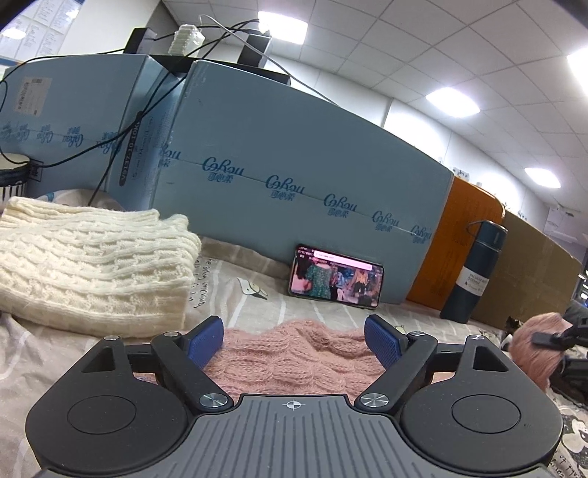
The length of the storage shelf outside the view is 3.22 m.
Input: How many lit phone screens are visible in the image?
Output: There is one lit phone screen visible.
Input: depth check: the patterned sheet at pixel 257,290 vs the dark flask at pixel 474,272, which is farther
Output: dark flask
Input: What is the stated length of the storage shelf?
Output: The stated length of the storage shelf is 3.22 m.
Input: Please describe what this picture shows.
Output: A gripper with two fingers is positioned over a pink knitted item on a patterned sheet, with a folded cream knit, a lit screen, a dark bottle and several boxes beyond it in a room with ceiling lights.
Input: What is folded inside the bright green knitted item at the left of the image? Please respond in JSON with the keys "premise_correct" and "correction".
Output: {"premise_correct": false, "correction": "The knitted item at the left is cream, not bright green, and nothing can be seen folded inside it."}
